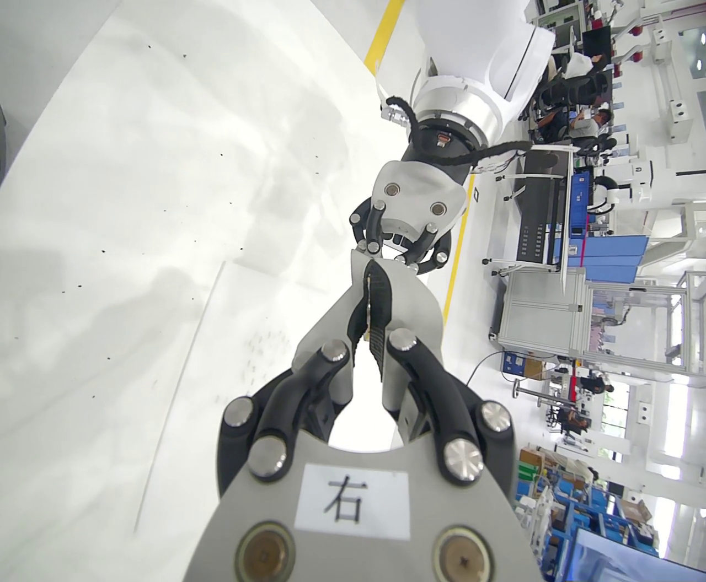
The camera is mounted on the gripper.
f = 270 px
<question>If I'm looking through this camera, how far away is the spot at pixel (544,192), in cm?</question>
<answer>~274.4 centimeters</answer>
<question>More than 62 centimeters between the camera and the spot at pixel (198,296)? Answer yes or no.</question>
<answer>no</answer>
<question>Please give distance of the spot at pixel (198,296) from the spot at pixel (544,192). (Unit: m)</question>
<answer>~3.422 meters</answer>
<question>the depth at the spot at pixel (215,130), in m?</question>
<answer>~0.283 meters</answer>
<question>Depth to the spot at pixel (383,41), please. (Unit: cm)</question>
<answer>~149.8 centimeters</answer>
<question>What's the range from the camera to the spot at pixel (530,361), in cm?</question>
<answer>~321.9 centimeters</answer>
